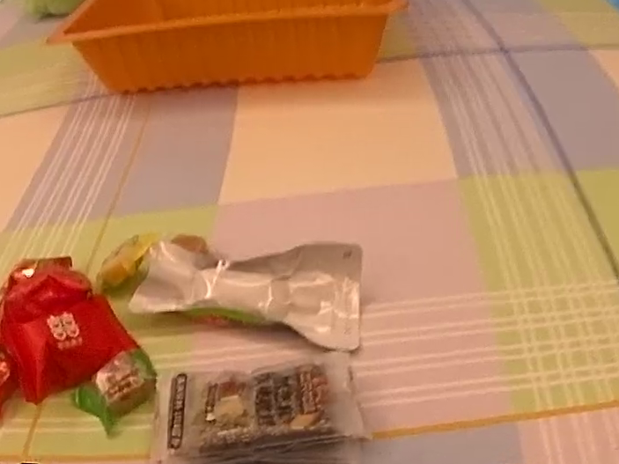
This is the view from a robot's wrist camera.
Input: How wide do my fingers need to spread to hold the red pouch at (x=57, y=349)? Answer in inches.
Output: Something like 1.4 inches.
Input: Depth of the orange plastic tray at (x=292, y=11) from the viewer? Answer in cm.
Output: Depth: 41.6 centimeters.
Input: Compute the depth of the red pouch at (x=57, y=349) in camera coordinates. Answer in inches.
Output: The depth is 11.4 inches.
